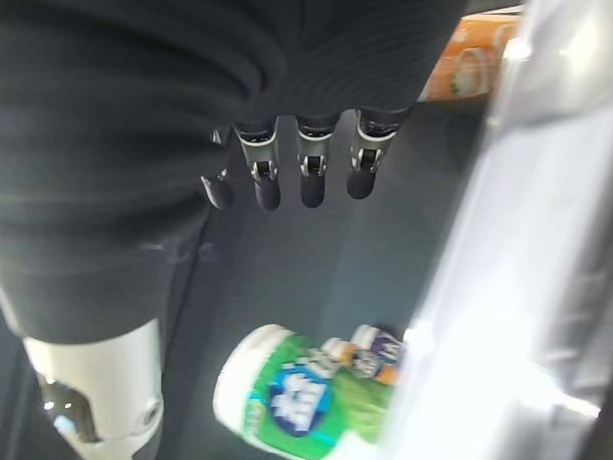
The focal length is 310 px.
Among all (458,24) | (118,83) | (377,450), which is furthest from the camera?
(377,450)

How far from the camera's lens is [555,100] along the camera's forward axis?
0.140 m

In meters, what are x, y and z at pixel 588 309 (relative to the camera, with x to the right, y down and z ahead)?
(0.100, 0.028, 0.116)

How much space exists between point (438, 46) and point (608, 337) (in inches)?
4.52

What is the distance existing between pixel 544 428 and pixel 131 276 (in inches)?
5.66

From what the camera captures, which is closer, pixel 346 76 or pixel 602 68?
pixel 346 76

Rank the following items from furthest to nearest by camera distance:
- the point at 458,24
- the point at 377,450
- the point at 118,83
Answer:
1. the point at 377,450
2. the point at 458,24
3. the point at 118,83

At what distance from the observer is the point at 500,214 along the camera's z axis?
0.145m

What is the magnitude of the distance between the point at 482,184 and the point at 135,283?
0.153 meters

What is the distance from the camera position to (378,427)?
0.386ft

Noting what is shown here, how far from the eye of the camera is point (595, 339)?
114mm

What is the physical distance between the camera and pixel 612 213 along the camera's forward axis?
118 mm

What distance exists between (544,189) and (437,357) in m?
0.081

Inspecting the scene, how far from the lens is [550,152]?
0.444ft

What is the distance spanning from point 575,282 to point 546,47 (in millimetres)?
103

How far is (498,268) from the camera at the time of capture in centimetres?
13.8

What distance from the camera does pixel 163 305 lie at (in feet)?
0.234

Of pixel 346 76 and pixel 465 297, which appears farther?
pixel 465 297

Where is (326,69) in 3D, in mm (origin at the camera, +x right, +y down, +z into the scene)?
(4, -34, 70)

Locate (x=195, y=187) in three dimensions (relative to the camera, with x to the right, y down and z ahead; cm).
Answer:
(-2.3, -0.9, 6.7)

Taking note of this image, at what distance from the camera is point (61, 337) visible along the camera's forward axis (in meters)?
0.059

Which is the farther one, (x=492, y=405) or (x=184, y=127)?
(x=492, y=405)

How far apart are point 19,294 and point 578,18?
0.209 meters
